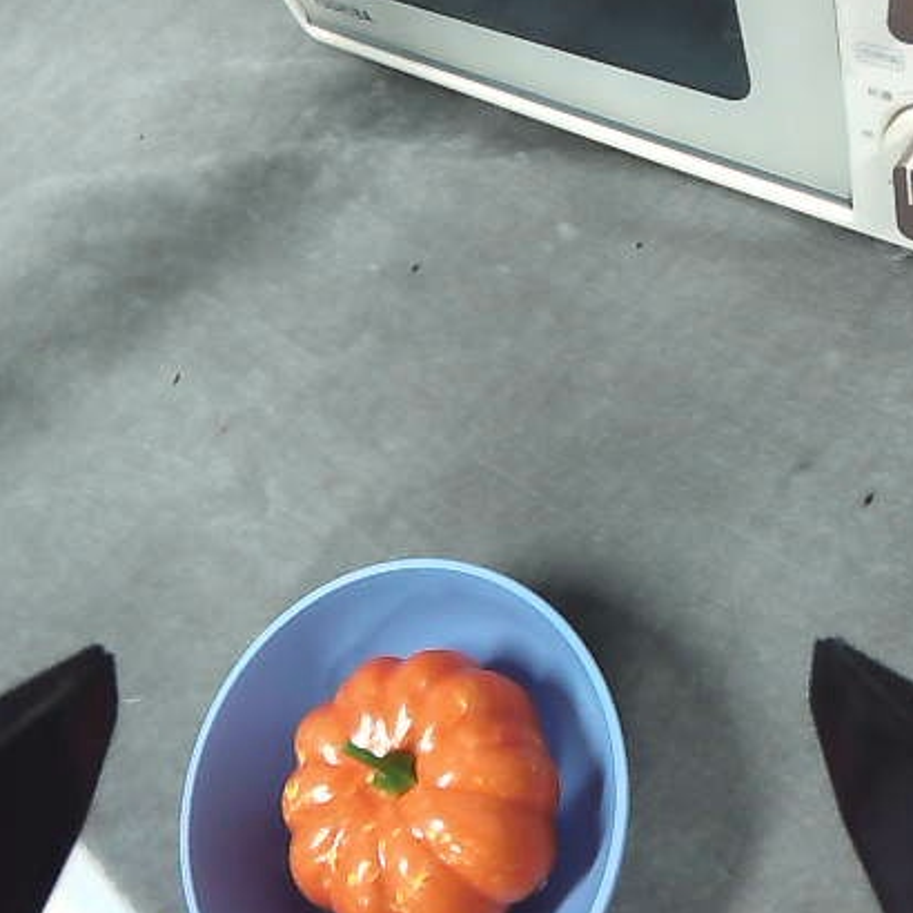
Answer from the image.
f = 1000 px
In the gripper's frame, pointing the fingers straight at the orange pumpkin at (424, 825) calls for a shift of 0.010 meters left and 0.122 meters down.
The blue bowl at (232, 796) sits 0.216 meters from the gripper's fingertips.
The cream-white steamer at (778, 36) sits 0.236 meters from the gripper's fingertips.
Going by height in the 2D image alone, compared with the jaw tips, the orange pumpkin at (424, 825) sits lower.
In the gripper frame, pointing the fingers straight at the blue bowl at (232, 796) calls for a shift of 0.071 meters left and 0.144 meters down.
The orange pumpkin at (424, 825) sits 0.164 meters from the gripper's fingertips.
